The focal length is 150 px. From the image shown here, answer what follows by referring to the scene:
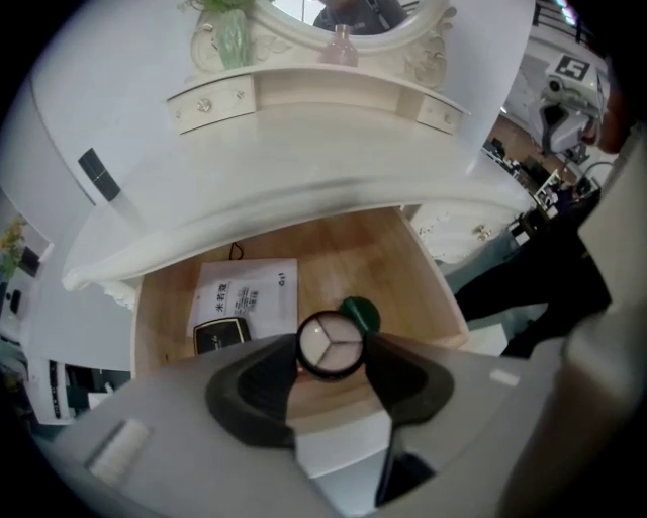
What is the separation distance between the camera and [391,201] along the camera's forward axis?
0.380 feet

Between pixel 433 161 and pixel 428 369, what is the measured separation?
0.573 ft

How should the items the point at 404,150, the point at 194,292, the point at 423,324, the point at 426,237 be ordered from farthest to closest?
the point at 426,237, the point at 194,292, the point at 423,324, the point at 404,150

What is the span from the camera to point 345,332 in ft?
0.328

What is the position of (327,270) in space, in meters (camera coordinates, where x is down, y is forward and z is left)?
(0.016, 0.215, 0.000)

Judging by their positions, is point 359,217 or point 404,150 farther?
point 359,217

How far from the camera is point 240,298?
18.6cm

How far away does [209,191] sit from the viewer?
0.084 metres

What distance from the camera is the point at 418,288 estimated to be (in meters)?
0.158

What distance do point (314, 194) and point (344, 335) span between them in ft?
0.317

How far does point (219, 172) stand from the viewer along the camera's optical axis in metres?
0.088

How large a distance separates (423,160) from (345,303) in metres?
0.179

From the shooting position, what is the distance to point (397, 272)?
186 mm

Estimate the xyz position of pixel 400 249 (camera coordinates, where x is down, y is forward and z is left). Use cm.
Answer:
(-1.2, 17.4, -8.9)

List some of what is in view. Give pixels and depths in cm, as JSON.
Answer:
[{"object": "small black case", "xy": [219, 333], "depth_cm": 14.7}, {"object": "green round case", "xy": [365, 312], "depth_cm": 17.7}, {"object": "white desk", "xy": [303, 182], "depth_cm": 9.3}, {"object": "round makeup compact", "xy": [331, 342], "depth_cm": 9.6}, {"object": "open drawer", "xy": [350, 248], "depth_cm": 23.4}, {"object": "printed leaflet", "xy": [252, 284], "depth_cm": 19.8}]

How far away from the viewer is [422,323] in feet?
0.514

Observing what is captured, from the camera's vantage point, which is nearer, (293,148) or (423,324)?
(293,148)

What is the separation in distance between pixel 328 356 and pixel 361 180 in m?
0.123
